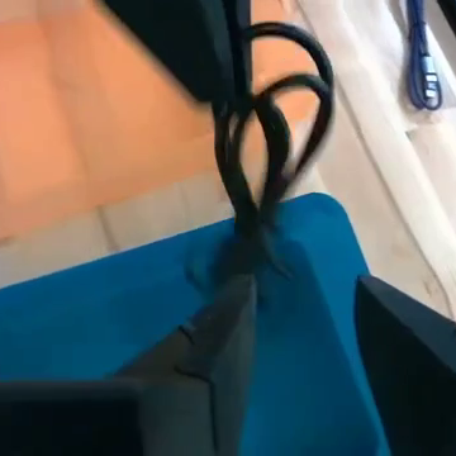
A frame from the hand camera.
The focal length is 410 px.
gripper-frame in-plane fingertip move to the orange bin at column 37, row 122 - Left by 18.4 cm and up by 2.3 cm.
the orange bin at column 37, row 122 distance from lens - 29.9 cm.
